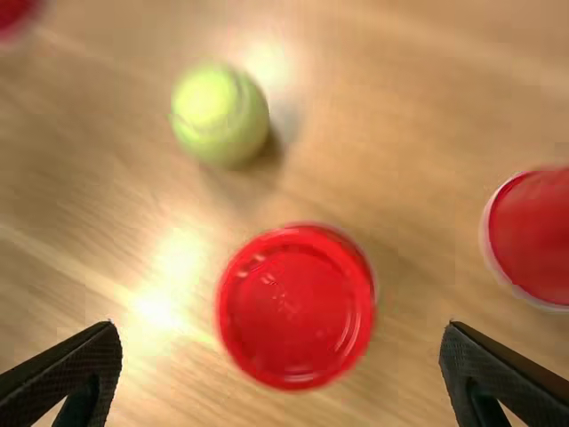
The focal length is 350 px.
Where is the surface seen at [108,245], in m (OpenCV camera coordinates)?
(-0.131, 0.023, 0.264)

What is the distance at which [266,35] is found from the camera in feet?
0.90

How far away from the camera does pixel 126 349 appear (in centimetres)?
25.1

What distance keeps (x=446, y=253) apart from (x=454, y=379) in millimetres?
164

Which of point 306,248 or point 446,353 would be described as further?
point 306,248

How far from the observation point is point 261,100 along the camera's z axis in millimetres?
220

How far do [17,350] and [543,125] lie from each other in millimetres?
420

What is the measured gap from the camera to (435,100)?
250 mm

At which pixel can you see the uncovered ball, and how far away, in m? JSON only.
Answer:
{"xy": [220, 113], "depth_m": 0.200}

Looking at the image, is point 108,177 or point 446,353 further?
point 108,177

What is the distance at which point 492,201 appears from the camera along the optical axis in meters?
0.23

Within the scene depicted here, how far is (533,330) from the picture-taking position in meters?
0.22

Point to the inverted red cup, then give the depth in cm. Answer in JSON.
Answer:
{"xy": [295, 307], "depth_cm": 12.9}

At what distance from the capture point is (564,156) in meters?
0.23

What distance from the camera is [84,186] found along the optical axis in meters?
0.27

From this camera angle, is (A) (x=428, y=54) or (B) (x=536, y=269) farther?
(A) (x=428, y=54)

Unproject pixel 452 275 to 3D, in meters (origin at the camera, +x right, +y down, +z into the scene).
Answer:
(0.118, 0.041, 0.233)

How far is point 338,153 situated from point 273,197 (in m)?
0.06

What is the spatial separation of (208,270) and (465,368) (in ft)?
0.64
